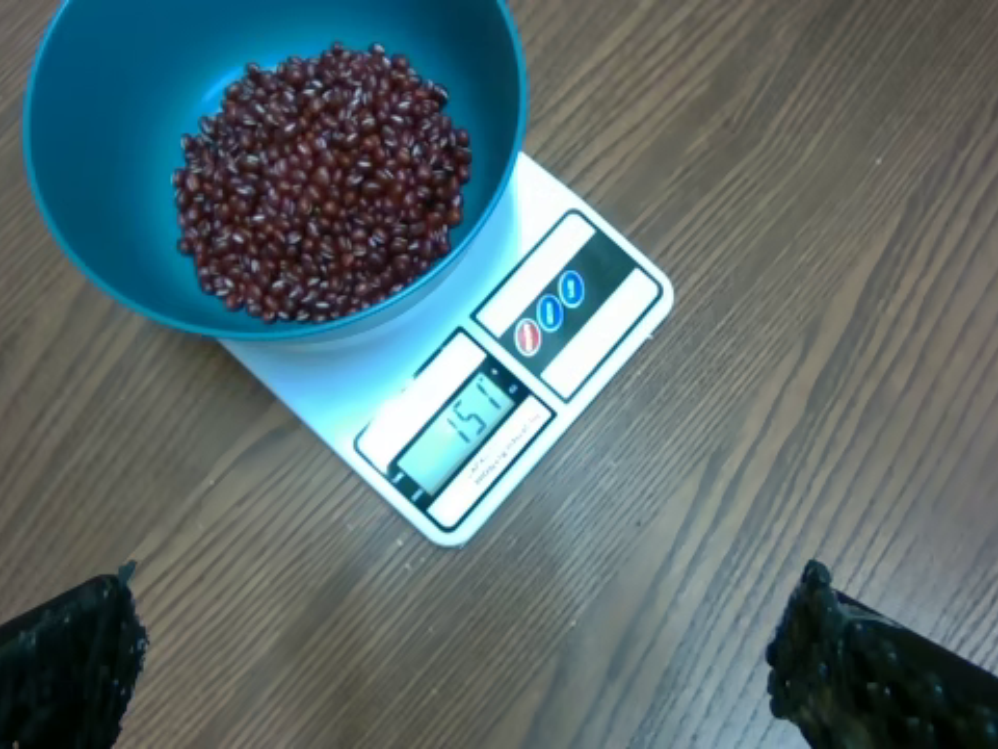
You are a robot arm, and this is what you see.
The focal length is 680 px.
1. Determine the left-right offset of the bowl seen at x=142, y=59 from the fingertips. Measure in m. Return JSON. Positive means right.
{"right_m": -0.127}
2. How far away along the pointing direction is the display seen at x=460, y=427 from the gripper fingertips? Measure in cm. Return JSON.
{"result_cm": 17.3}
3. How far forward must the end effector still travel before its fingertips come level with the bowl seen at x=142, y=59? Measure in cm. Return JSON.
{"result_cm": 21.7}
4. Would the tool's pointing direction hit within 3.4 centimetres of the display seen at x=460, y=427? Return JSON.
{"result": false}
